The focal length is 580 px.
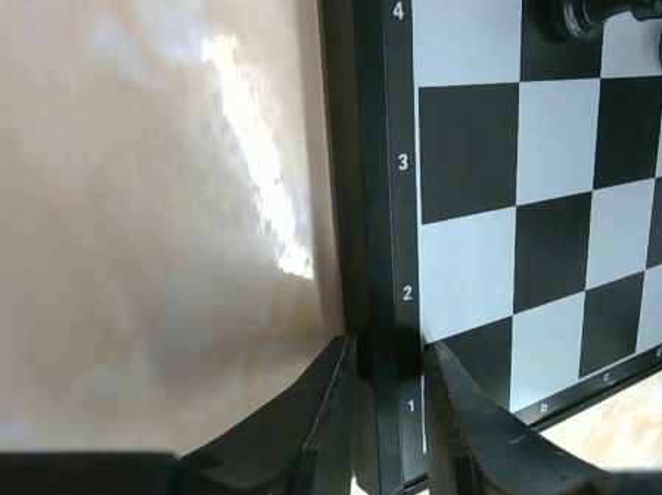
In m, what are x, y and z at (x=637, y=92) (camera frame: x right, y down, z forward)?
(0.095, -0.049, 0.173)

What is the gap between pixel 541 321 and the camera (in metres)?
0.173

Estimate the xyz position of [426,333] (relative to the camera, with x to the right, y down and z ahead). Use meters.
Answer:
(0.025, 0.023, 0.149)

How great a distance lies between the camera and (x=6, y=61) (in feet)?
0.351

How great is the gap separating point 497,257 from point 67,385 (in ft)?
0.359

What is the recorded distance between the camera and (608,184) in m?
0.176

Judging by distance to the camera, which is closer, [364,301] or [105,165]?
[105,165]

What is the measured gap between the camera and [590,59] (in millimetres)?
160

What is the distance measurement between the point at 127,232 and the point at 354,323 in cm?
5.9

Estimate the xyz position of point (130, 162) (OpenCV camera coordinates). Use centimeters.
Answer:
(-4.0, -1.7, 12.0)

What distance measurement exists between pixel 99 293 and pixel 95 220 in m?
0.015

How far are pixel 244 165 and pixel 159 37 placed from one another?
0.098 ft

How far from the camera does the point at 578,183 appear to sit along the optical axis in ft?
0.552

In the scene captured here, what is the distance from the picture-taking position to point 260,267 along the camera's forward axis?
138 mm

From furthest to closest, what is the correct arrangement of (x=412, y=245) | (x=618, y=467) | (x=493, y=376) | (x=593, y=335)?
(x=618, y=467) > (x=593, y=335) > (x=493, y=376) > (x=412, y=245)

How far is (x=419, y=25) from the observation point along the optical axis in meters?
0.130

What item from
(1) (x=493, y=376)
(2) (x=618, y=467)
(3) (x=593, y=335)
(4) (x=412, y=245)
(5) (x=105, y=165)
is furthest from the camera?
(2) (x=618, y=467)

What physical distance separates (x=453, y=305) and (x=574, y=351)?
0.204 feet

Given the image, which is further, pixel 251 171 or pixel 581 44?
pixel 581 44

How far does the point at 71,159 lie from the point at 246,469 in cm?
7.3

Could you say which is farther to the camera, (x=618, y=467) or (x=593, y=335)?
(x=618, y=467)

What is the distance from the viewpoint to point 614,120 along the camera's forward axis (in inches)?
6.71

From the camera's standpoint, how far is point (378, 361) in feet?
0.478
